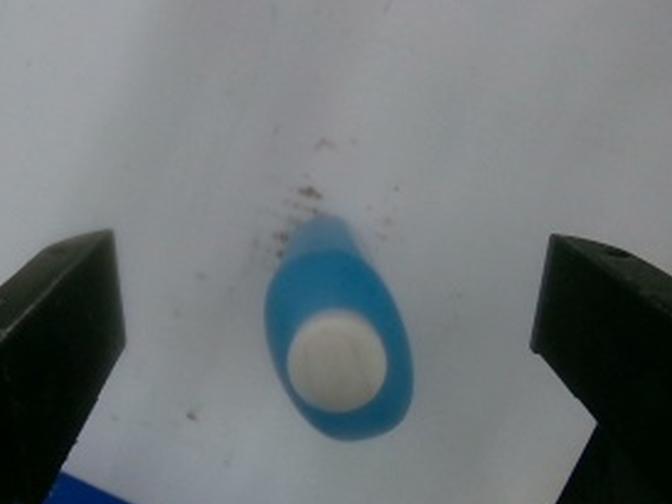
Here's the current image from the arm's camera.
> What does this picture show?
A blue object with a pale round end sits on a light surface between two dark gripper fingers.
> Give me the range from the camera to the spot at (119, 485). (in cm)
About 38.2cm.
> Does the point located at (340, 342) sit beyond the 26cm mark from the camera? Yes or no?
No
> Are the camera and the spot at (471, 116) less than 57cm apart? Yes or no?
Yes
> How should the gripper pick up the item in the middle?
Close gently on its two sides.
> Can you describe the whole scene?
A smooth, blurry blue object with an off-white circle on its near end is in the middle of a whitish surface marked with small brown specks. Dark gripper fingers come in from the left and right edges. A bit of something darker blue shows in the bottom left corner.
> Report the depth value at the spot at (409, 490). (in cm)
About 38.5cm.
